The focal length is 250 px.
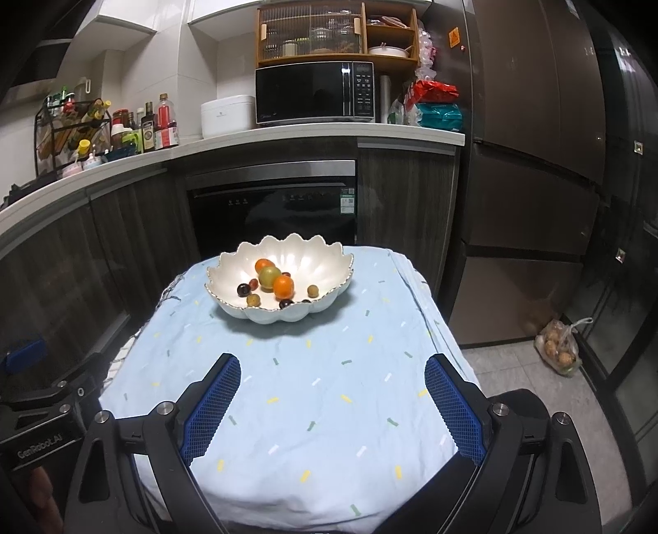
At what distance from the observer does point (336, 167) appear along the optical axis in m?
0.695

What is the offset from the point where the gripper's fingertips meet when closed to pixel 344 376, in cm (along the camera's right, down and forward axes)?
(1.4, 8.7, 18.7)

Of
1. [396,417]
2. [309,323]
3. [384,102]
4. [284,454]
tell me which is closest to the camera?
[284,454]

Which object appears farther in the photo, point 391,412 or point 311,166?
point 311,166

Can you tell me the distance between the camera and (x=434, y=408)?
25.9 centimetres

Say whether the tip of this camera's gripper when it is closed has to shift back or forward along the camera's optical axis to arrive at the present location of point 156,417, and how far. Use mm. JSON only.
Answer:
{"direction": "back", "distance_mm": 71}

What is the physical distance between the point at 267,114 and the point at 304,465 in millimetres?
990

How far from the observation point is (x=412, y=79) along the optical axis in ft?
2.493

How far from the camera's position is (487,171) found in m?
0.578

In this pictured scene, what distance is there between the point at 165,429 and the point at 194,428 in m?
0.011

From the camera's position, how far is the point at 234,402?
0.277 m

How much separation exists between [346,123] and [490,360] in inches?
40.08

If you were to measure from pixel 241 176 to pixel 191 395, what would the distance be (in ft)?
2.539

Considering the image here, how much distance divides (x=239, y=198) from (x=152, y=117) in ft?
1.781

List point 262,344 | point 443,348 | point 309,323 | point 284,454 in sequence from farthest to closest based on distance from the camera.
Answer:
point 309,323, point 262,344, point 443,348, point 284,454

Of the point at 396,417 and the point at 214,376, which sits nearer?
the point at 214,376

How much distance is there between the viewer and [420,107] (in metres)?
0.600

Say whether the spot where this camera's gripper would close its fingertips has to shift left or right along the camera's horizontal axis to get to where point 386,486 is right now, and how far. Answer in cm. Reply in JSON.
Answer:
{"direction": "right", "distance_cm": 5.2}

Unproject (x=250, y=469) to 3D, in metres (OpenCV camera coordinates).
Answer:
(-0.086, 0.195, 0.202)

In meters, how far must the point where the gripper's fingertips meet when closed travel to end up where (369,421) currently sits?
0.180

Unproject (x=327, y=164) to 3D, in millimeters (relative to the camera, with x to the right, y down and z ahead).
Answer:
(-14, -348, 690)

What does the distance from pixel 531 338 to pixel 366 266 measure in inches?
39.08

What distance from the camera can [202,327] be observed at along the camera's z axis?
40.1 centimetres

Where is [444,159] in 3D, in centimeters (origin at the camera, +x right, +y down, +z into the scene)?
(34.3, -38.1, 65.9)

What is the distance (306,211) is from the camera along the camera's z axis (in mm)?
772

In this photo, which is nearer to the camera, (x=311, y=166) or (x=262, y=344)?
(x=262, y=344)

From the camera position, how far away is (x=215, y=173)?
69.9 centimetres
